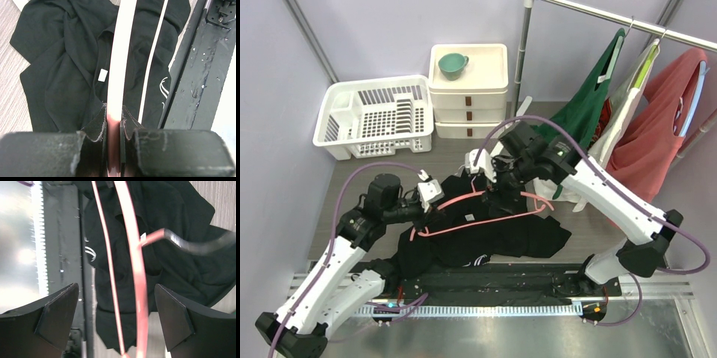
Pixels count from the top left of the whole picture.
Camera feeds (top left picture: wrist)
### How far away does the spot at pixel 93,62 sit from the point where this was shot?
roughly 32.6cm

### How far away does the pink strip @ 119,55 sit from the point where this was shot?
roughly 9.1cm

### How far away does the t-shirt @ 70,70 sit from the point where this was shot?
roughly 31.2cm

